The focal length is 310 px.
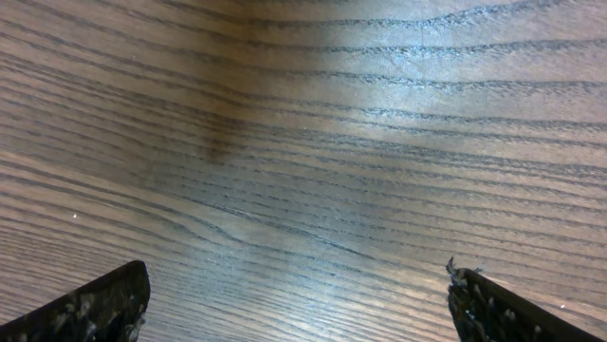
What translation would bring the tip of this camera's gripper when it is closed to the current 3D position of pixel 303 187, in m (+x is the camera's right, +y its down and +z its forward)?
(0.000, -0.027, 0.035)

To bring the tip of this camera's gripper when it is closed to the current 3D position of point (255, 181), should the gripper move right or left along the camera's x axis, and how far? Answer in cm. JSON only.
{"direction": "left", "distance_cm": 2.0}

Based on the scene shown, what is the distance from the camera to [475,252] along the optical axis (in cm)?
13.9

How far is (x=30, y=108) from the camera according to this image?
0.122m

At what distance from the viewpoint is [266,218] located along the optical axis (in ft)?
0.446

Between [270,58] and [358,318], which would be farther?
[358,318]

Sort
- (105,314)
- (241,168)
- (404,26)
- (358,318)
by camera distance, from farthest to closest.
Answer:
(358,318)
(241,168)
(404,26)
(105,314)

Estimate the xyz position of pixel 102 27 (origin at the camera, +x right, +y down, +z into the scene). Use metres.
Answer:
(-0.073, -0.052, 0.111)

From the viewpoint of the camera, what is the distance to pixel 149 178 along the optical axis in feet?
0.429

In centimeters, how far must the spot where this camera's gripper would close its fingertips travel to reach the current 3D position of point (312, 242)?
4.5

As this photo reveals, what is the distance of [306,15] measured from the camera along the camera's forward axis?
107mm

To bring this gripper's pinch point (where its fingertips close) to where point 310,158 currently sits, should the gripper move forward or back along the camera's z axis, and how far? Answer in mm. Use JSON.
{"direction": "forward", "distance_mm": 30}

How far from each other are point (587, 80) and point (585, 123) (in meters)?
0.016

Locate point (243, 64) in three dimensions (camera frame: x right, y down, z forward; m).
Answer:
(-0.023, -0.040, 0.113)

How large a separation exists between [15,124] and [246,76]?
9.8 centimetres

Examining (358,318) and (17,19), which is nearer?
(17,19)

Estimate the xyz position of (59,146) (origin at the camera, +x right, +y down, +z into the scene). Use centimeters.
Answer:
(-10.2, -1.0, 12.7)

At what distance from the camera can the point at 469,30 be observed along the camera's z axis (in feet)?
0.351

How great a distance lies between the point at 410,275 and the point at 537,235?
5.8 centimetres

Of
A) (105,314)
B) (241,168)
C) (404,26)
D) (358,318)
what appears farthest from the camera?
(358,318)

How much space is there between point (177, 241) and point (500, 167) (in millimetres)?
143

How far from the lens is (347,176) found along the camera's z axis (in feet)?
0.419

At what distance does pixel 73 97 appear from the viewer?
0.120m

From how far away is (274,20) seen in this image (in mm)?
108

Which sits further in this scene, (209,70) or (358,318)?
(358,318)

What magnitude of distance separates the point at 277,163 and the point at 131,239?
0.079 meters

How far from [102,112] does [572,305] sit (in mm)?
229
